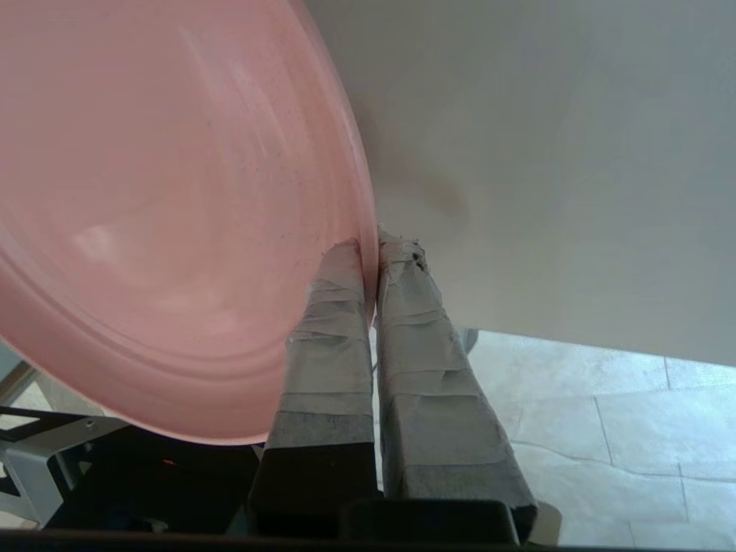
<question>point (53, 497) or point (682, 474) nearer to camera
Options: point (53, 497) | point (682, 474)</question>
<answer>point (53, 497)</answer>
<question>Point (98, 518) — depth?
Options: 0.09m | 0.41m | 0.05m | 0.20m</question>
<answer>0.41m</answer>
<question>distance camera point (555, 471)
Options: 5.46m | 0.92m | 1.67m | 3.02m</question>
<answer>1.67m</answer>
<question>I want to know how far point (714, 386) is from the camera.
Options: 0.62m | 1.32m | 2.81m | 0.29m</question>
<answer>1.32m</answer>
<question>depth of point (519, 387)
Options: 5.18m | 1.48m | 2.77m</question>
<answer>1.48m</answer>
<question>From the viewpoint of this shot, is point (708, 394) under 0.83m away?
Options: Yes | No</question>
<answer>No</answer>
